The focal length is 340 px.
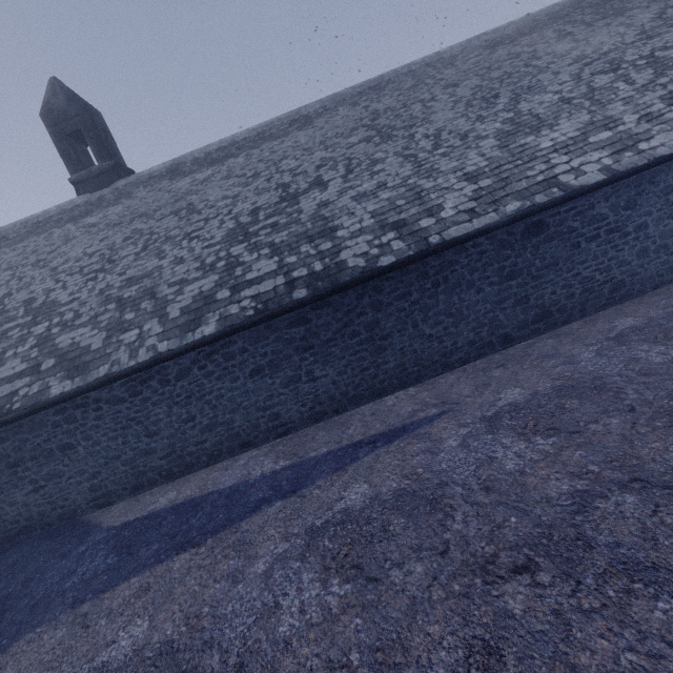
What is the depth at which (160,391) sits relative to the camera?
25.1 ft

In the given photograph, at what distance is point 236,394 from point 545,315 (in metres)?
7.47

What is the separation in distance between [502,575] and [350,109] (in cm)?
1352

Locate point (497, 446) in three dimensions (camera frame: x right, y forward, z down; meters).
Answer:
(2.39, 4.97, 1.62)

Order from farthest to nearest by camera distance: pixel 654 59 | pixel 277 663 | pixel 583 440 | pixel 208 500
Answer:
pixel 654 59 → pixel 208 500 → pixel 583 440 → pixel 277 663

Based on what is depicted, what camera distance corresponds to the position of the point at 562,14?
12008 mm

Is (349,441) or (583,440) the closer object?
(583,440)

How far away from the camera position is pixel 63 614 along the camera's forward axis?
16.6ft

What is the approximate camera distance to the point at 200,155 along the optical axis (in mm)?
12492

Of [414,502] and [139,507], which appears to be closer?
[414,502]

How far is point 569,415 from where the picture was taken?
197 inches

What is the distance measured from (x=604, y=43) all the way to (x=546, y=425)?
491 inches

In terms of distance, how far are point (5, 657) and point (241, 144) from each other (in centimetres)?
1393

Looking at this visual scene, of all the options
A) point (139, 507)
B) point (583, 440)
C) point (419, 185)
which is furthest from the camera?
point (419, 185)

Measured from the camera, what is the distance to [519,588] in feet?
10.1

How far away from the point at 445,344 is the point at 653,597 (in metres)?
5.56

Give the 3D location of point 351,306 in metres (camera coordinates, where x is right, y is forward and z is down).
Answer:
(0.34, 7.58, -0.68)

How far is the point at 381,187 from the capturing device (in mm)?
8805

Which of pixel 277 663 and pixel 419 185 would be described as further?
pixel 419 185

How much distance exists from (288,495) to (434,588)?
118 inches

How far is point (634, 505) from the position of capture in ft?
11.2

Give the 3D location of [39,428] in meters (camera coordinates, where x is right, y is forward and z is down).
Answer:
(-6.72, 7.61, 2.08)

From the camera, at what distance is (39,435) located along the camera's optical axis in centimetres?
764
